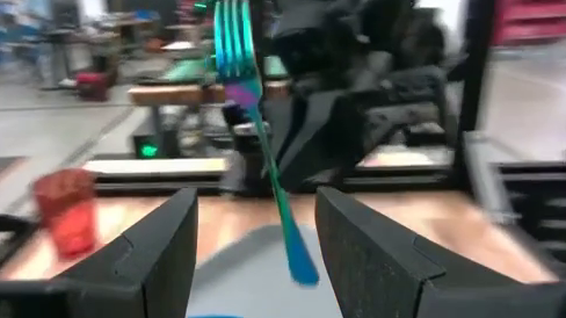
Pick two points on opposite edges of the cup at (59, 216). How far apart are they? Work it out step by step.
True span ≈ 7.7 cm
Opposite edges: (41, 222), (94, 206)
Span in pixels = √((94 − 41)² + (222 − 206)²) = 55 px
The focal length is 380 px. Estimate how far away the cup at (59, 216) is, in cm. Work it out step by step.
Distance = focal length × true span ÷ span in pixels = 380 × 7.7 ÷ 55 = 53.2 cm
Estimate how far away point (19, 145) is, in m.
3.70
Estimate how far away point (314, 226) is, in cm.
60.6
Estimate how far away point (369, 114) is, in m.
0.28
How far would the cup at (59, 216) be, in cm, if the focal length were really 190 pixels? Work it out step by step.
Distance = focal length × true span ÷ span in pixels = 190 × 7.7 ÷ 55 = 26.6 cm
